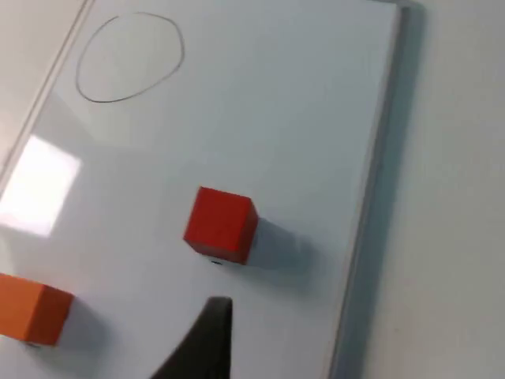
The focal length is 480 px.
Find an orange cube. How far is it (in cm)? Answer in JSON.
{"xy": [34, 308], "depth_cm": 41.3}
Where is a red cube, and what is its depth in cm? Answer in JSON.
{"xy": [223, 219], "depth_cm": 40.8}
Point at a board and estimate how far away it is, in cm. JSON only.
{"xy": [267, 112], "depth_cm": 50.9}
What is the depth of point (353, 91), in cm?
50.5
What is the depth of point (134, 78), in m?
0.552
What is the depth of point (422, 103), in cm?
49.6
